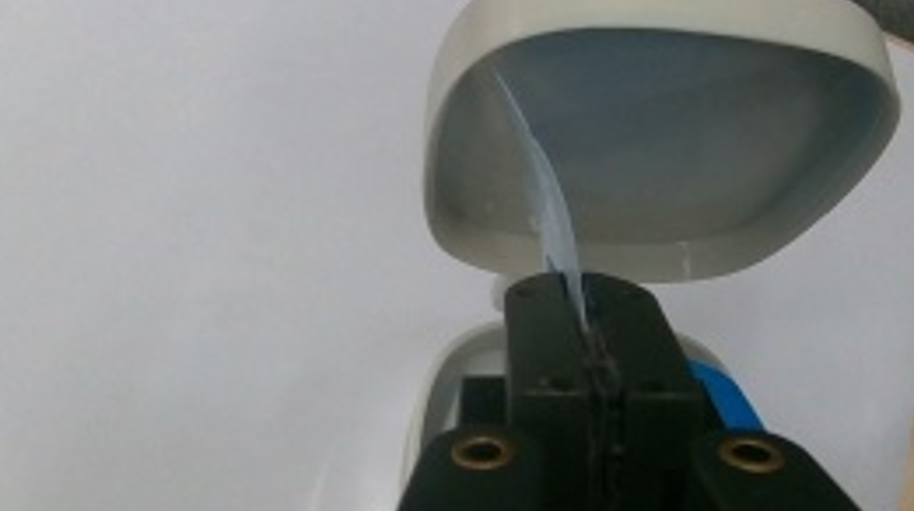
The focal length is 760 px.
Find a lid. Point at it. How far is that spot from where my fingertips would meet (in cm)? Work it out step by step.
Where the fingertips would meet: pixel (589, 370), depth ≈ 11.2 cm
Lid: pixel (698, 75), depth ≈ 11.6 cm
Forward = object depth - fingertip depth = 11.6 - 11.2 = 0.4 cm
Right of the fingertips ≈ 1.7 cm
Down from the fingertips ≈ -4.5 cm
Distance = sqrt(forward^2 + right^2 + down^2) = sqrt(0.4^2 + 1.7^2 + (-4.5)^2) = 4.8 cm
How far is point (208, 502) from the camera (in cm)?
24.2
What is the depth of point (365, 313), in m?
0.268
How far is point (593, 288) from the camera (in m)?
0.126
